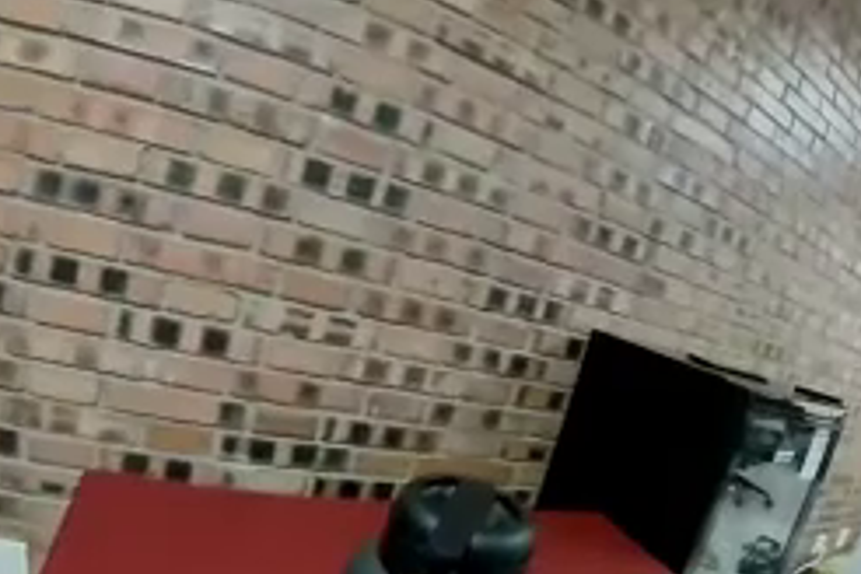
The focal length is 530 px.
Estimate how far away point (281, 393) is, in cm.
86.6
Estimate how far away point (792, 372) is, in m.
1.570
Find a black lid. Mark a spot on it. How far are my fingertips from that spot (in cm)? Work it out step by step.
Where the fingertips would meet: at (519, 559), depth ≈ 11.0 cm
Black lid: at (456, 533), depth ≈ 28.2 cm
Forward = object depth - fingertip depth = 28.2 - 11.0 = 17.2 cm
Right of the fingertips ≈ -2.3 cm
Down from the fingertips ≈ 6.8 cm
Distance = √(forward² + right² + down²) = √(17.2² + (-2.3)² + 6.8²) = 18.6 cm
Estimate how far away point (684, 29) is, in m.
1.067
